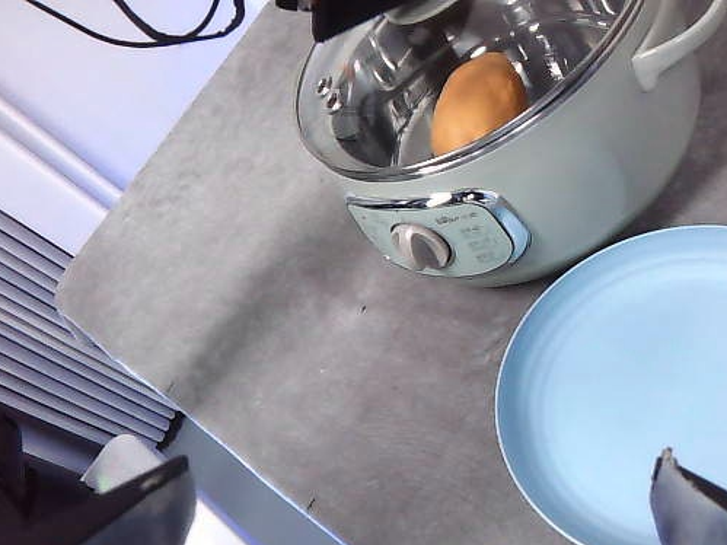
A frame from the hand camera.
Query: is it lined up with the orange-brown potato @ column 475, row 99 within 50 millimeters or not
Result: no
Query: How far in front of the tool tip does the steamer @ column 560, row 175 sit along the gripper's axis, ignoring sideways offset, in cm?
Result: Approx. 25.8 centimeters.
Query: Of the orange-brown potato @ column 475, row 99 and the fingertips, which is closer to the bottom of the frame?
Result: The fingertips are closer to the bottom edge than the orange-brown potato @ column 475, row 99.
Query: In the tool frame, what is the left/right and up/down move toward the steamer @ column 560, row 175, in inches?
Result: Go 3.0 inches right and 1.2 inches up.
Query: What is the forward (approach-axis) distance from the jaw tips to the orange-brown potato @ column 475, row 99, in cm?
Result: The orange-brown potato @ column 475, row 99: 32.5 centimeters.
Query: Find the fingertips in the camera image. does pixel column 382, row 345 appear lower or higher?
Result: In the camera image, pixel column 382, row 345 appears higher than the fingertips.
